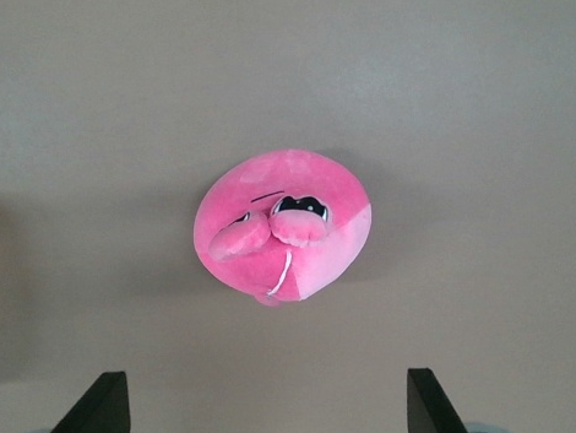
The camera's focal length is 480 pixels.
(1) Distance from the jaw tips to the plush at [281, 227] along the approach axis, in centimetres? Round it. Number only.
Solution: 25
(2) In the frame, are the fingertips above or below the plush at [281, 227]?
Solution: below
